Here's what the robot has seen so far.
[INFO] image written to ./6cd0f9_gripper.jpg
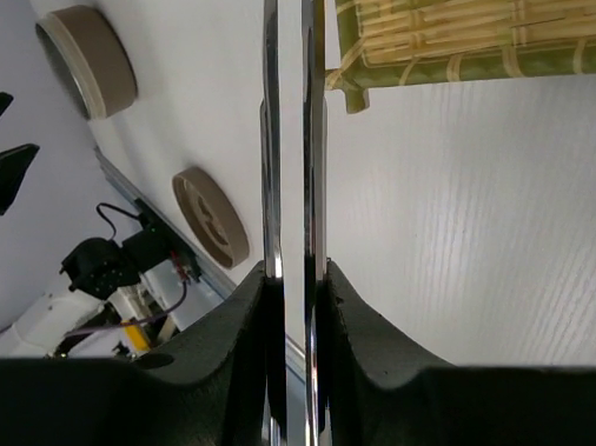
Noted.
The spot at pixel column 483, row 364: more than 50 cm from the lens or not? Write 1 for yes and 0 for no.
0
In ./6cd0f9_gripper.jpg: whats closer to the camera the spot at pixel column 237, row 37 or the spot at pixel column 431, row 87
the spot at pixel column 431, row 87
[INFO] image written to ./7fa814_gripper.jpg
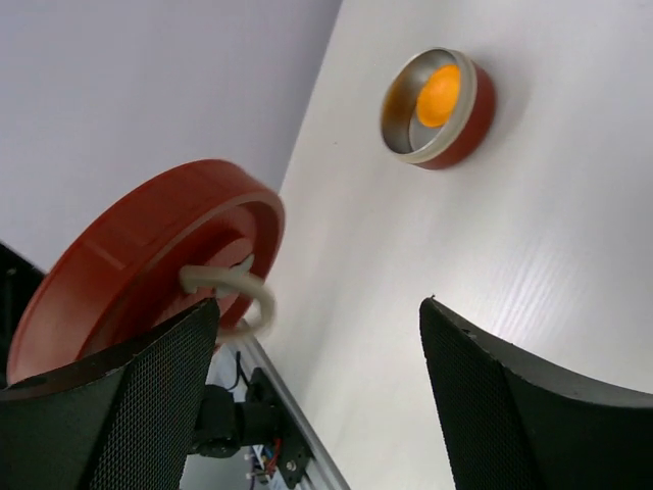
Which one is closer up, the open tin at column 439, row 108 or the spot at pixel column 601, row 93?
the spot at pixel column 601, row 93
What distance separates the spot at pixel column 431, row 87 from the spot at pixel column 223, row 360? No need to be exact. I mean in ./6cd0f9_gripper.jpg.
15 cm
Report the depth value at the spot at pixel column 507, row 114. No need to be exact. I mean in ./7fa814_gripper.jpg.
37 cm
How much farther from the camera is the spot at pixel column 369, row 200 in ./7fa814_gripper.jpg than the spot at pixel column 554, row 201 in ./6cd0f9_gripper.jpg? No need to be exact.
36 cm
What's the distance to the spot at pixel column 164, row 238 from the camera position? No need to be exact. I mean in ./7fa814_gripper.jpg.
11 cm
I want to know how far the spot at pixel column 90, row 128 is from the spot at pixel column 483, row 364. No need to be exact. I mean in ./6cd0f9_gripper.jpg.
87 cm
